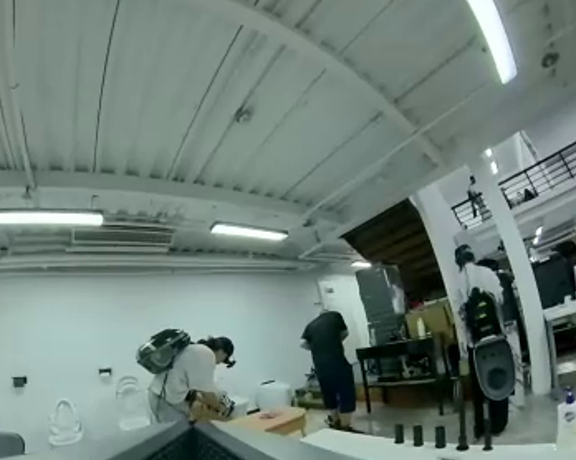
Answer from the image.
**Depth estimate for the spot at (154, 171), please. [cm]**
Maybe 217.5 cm.

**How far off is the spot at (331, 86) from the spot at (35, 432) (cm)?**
Approximately 458.5 cm.

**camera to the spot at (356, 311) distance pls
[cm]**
593.4 cm, roughly.

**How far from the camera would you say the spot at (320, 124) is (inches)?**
Estimated at 94.6 in.

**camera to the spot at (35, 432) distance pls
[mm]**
1197 mm.

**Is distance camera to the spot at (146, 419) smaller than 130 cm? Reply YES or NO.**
NO

